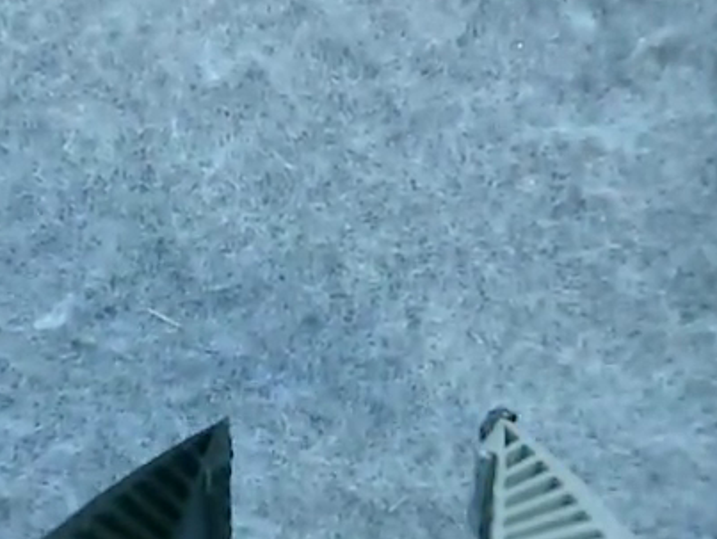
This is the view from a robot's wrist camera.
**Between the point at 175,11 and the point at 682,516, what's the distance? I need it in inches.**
4.9

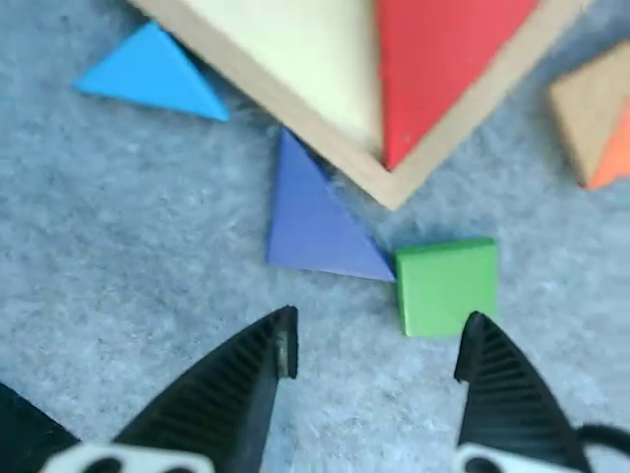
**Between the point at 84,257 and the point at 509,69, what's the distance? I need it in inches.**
6.3

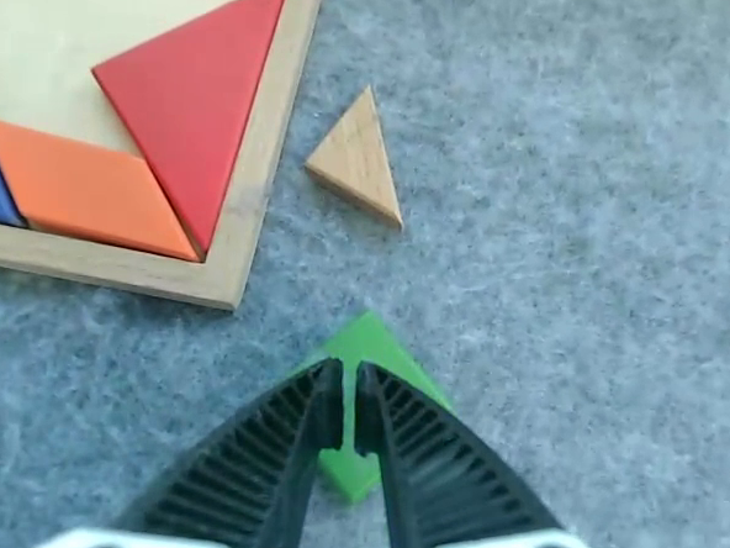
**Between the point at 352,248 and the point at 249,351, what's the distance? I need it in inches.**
1.6

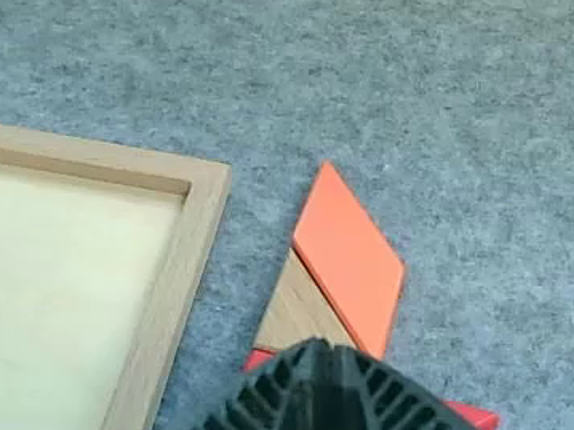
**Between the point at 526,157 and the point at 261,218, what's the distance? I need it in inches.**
3.8

